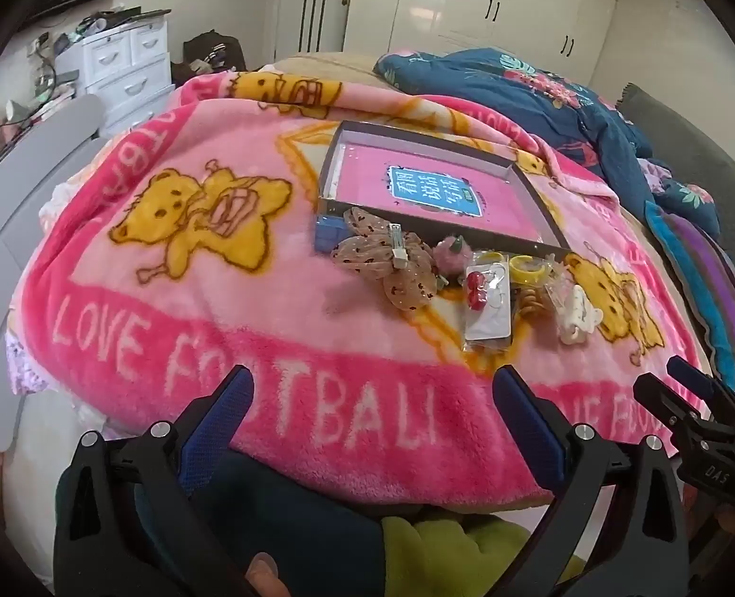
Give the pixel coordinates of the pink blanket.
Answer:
[182, 281]

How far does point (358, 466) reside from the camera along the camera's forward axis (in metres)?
0.18

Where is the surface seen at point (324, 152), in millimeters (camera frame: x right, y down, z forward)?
(-63, -210, 383)

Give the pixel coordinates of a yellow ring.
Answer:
[528, 275]

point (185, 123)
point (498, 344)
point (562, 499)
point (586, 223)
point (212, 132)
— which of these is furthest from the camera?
point (586, 223)

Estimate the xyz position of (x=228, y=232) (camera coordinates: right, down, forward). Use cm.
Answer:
(-13.4, -6.2, 25.4)

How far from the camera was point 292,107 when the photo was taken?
0.45 m

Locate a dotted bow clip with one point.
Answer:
(391,258)

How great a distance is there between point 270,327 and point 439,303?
14.5 centimetres

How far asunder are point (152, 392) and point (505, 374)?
0.760 ft

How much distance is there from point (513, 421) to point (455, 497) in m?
0.14

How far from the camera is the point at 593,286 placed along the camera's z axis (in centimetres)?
31.9

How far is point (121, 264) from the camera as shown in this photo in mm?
210

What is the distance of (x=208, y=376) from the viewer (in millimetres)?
185

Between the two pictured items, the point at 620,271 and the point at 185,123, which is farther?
the point at 620,271

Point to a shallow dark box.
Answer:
(538, 191)

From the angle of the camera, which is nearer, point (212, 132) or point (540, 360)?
point (540, 360)

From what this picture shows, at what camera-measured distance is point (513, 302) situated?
22.9 cm

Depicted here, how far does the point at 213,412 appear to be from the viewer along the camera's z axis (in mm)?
77

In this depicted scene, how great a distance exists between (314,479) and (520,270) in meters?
0.24

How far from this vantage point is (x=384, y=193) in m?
0.34

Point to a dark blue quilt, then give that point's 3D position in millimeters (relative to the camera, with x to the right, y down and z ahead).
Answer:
(561,101), at (495, -498, 492)
